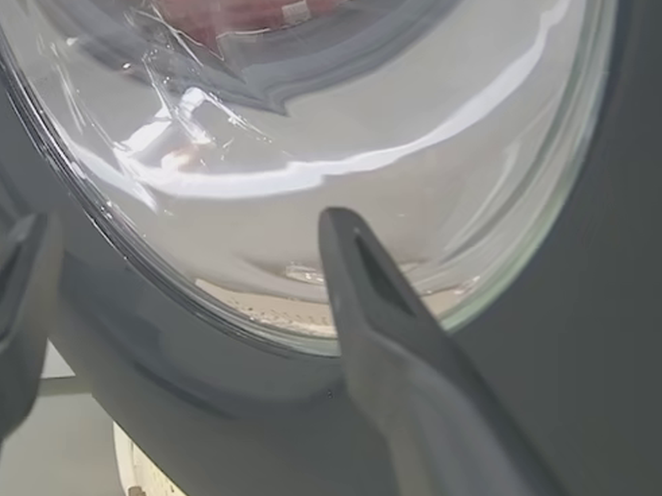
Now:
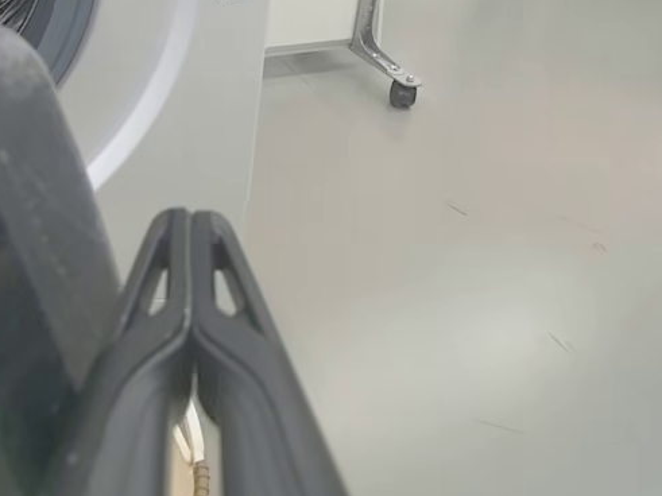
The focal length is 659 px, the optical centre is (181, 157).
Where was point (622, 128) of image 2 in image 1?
out of view
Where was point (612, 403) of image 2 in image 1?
out of view
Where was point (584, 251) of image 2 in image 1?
out of view
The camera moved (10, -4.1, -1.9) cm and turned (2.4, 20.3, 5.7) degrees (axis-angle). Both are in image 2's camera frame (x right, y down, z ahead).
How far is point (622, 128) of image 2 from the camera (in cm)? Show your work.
In image 1: out of view, so can't triangulate
Estimated depth: about 142.6 cm
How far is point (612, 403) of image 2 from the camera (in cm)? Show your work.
In image 1: out of view, so can't triangulate
Estimated depth: about 79.1 cm
